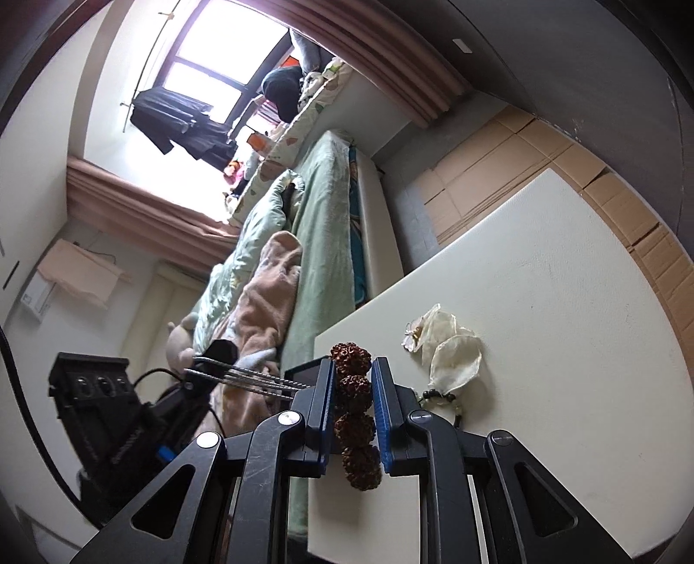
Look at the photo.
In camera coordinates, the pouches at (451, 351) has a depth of 22.8 centimetres.
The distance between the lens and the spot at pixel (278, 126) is 193.5 centimetres.
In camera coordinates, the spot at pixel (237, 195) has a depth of 207.9 centimetres.
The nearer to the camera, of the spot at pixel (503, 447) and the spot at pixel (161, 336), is the spot at pixel (503, 447).
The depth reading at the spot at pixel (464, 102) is 113.0 centimetres.
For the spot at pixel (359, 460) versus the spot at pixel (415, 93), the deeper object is the spot at pixel (415, 93).
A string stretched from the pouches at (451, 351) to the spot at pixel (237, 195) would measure 235.4 centimetres.
